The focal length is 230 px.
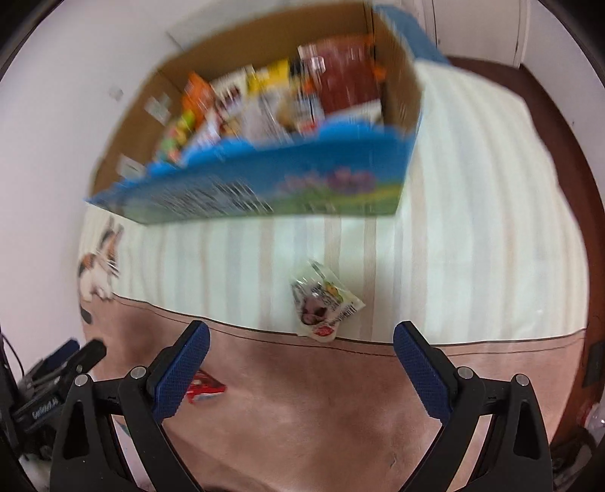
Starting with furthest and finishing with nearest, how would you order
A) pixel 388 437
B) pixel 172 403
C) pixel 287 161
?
pixel 388 437 → pixel 287 161 → pixel 172 403

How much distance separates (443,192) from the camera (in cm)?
21.0

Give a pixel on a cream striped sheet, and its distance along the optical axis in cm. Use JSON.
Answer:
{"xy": [472, 227], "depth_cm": 19.4}

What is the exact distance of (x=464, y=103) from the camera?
21.7 cm

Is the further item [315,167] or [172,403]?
[315,167]

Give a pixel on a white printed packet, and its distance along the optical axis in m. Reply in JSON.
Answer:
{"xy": [323, 305], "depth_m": 0.233}

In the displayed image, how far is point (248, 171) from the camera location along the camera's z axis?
14.9cm

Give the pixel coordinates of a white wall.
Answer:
(45,151)

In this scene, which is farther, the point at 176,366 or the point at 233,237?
the point at 233,237

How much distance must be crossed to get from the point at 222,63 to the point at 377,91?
0.258m

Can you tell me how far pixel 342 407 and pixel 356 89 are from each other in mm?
343

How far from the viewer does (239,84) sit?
27.2 centimetres

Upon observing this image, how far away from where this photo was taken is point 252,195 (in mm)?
197

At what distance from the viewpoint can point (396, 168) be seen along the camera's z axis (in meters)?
0.131

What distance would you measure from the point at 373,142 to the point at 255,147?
0.065 metres

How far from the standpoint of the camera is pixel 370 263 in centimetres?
22.4

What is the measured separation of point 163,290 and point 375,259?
297 mm

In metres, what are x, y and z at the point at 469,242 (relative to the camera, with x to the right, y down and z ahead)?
(0.170, -0.014, 0.194)

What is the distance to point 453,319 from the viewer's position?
0.187m

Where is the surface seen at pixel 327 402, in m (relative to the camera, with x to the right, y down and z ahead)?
(0.027, 0.162, 0.220)

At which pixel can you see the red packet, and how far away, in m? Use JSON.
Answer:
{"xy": [204, 386], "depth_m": 0.263}
